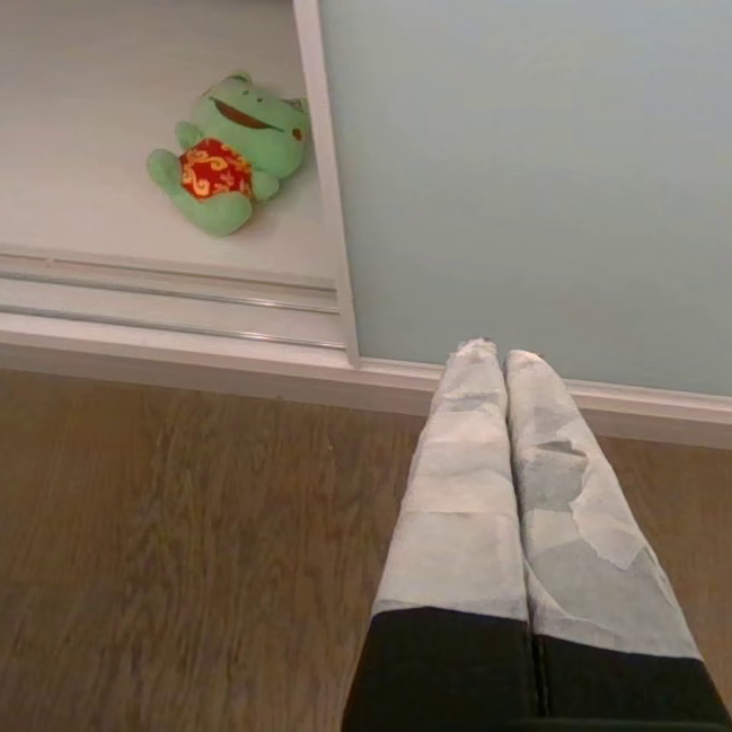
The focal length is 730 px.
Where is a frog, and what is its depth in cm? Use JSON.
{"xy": [244, 131], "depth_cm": 72.2}
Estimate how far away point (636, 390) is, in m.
0.69
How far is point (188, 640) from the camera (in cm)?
65.4
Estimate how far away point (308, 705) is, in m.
0.64
